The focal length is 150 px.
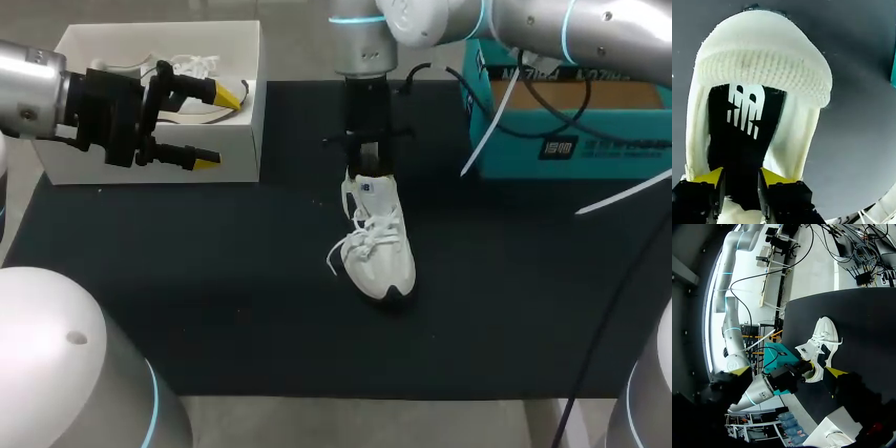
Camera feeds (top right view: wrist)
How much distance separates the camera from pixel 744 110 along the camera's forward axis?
0.12m

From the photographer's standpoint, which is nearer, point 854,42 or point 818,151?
point 854,42

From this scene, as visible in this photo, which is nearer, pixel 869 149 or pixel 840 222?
pixel 869 149

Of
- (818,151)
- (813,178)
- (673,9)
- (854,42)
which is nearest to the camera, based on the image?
(673,9)

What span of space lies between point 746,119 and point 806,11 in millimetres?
126

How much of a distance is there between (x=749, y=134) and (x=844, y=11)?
17.5 cm

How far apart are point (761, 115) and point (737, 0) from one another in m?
0.11

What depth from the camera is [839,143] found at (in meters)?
0.22

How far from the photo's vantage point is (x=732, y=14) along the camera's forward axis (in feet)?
0.38

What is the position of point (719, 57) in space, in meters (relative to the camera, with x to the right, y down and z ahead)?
(-0.025, -0.023, 0.054)

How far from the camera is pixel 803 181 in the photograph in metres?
0.24

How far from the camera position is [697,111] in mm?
70

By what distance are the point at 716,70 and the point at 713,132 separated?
8.2 cm

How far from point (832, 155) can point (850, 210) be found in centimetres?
33.5

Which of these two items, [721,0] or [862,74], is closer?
[721,0]

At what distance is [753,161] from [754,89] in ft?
0.24

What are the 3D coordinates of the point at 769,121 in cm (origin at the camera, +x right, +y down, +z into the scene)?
(-1.2, 0.8, 12.9)

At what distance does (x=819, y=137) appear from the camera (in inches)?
7.95

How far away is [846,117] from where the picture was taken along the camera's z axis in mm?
199

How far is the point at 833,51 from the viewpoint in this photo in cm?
15.6

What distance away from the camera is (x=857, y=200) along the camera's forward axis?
1.176ft

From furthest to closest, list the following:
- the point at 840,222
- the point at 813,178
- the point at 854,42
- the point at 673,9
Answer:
the point at 840,222, the point at 813,178, the point at 854,42, the point at 673,9

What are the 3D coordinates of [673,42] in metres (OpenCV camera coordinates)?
(-0.105, -0.073, 0.109)
